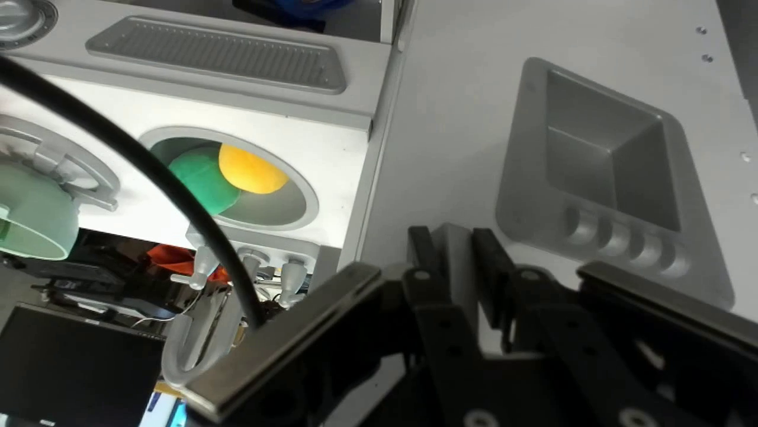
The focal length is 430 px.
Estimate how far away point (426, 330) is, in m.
0.096
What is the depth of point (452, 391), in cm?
7.4
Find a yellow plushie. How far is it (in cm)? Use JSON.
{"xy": [251, 174], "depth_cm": 38.1}
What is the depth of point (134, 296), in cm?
174.0
